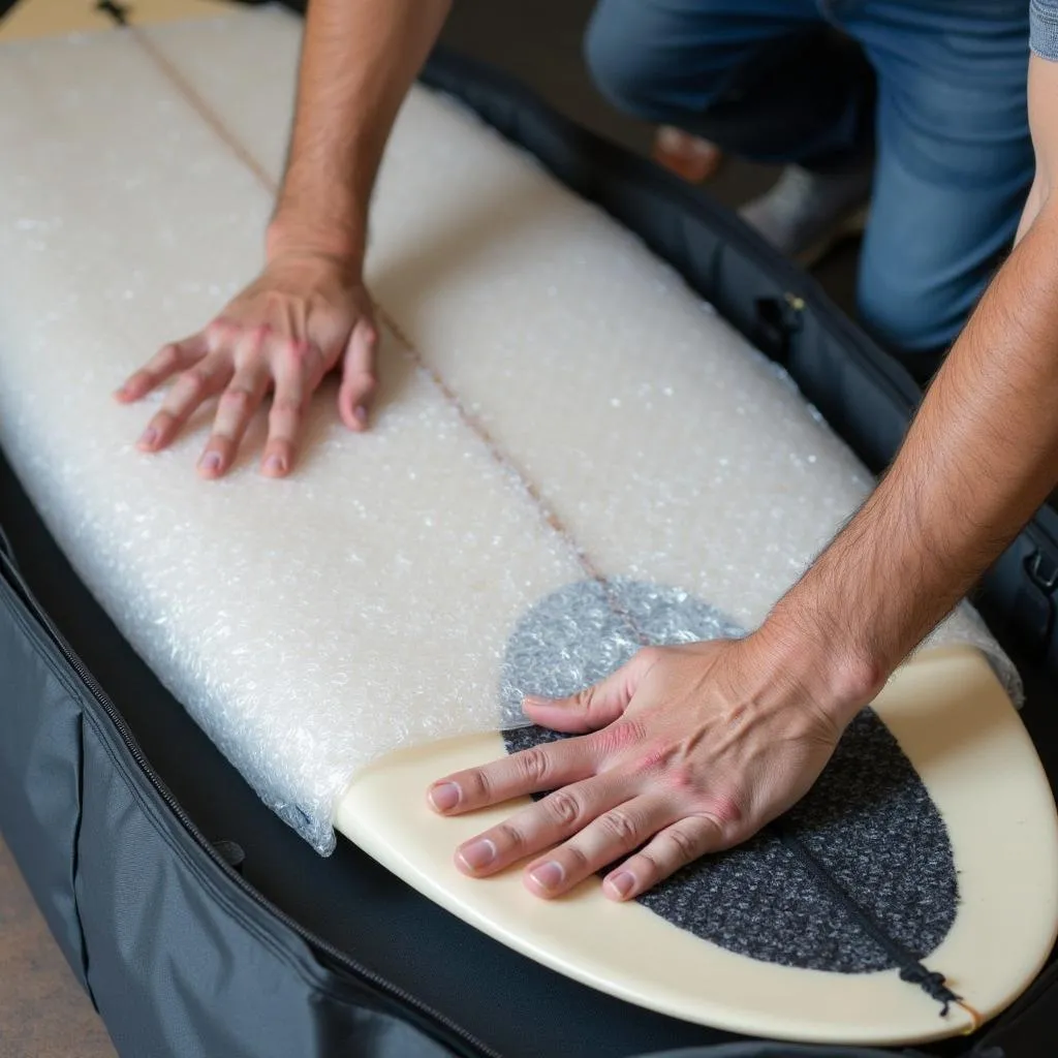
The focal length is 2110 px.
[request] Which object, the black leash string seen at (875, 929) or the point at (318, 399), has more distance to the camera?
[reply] the point at (318, 399)
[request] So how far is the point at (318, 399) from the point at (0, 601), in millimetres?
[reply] about 206 millimetres
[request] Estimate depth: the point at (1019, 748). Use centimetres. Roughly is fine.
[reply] about 97 centimetres
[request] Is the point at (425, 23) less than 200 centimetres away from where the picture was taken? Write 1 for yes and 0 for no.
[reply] 1
